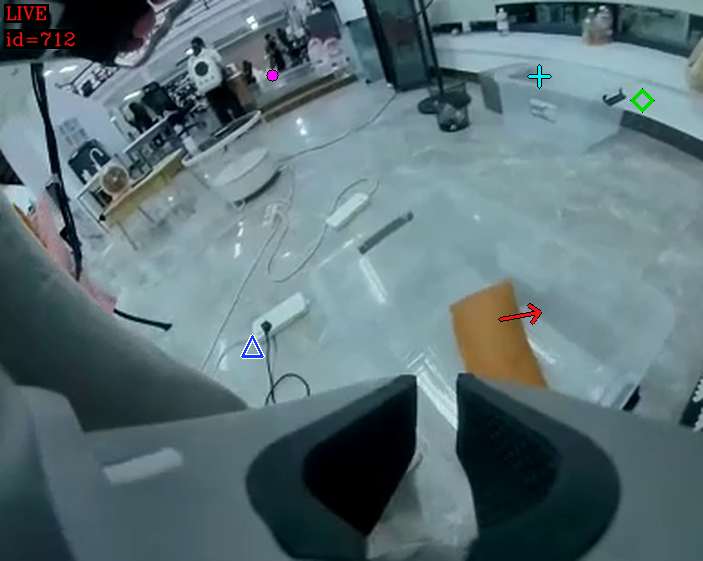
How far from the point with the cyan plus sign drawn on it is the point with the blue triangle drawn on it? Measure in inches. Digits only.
82.4
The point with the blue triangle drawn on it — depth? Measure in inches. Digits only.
41.6
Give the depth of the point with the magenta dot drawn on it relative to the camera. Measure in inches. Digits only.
196.4
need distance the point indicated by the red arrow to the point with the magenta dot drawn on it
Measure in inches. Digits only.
258.9
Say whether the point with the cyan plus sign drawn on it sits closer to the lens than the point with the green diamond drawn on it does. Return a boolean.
False
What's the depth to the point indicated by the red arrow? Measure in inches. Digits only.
24.3
